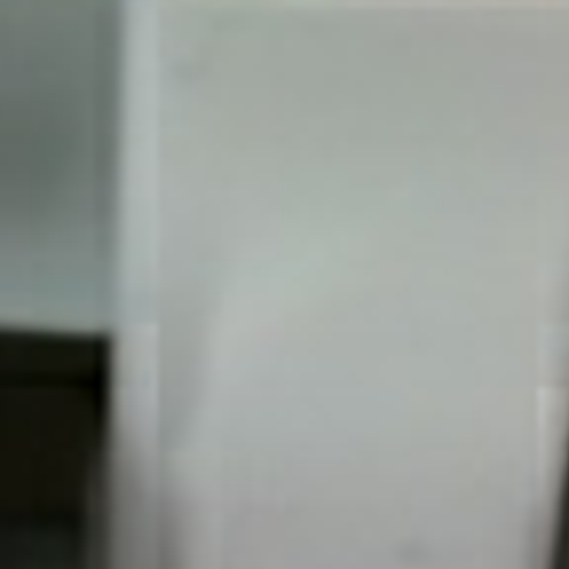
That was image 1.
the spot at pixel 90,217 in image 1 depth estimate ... 18.8 centimetres
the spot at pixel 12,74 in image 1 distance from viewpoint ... 17.8 centimetres
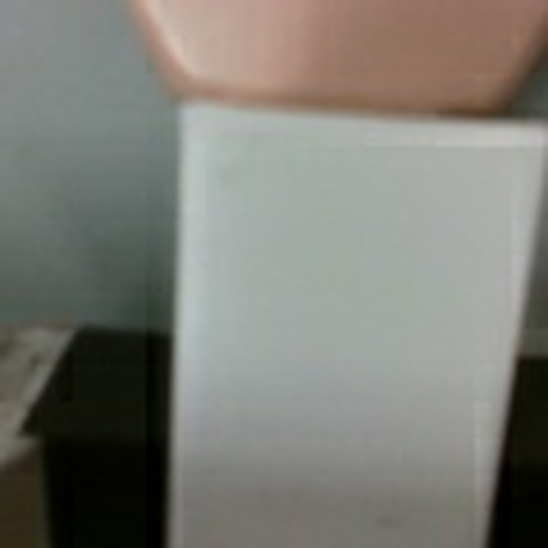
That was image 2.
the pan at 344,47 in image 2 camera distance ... 7.1 centimetres
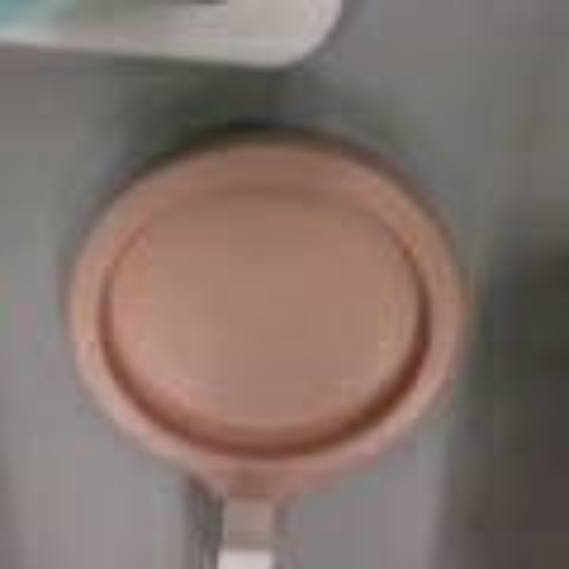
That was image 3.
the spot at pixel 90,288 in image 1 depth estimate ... 19.4 centimetres
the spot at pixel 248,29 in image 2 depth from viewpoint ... 6.9 centimetres
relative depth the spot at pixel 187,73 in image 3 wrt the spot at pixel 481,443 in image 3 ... -7.3 centimetres
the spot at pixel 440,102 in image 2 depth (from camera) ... 7.4 centimetres
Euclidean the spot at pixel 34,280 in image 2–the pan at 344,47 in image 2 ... 5.3 centimetres
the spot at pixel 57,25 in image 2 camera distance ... 8.6 centimetres
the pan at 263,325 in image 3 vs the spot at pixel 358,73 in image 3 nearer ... The spot at pixel 358,73 in image 3
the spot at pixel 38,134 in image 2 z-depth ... 9.0 centimetres
